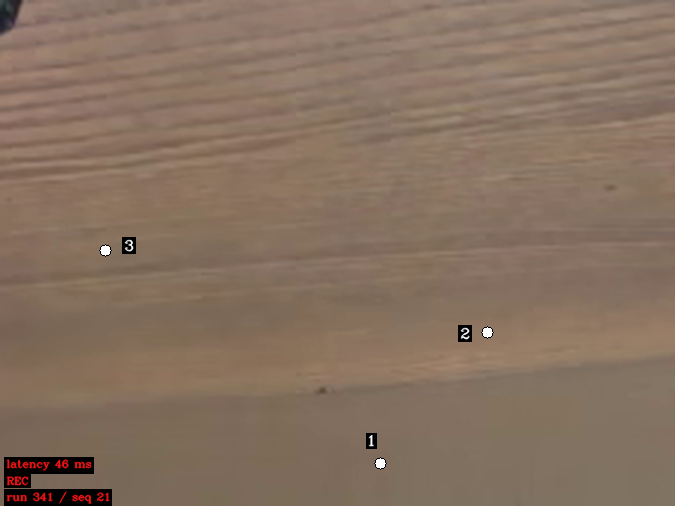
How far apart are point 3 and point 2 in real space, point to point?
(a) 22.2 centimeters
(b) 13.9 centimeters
a
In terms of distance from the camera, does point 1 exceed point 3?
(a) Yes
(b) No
a
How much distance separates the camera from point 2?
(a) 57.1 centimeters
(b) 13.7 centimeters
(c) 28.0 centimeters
a
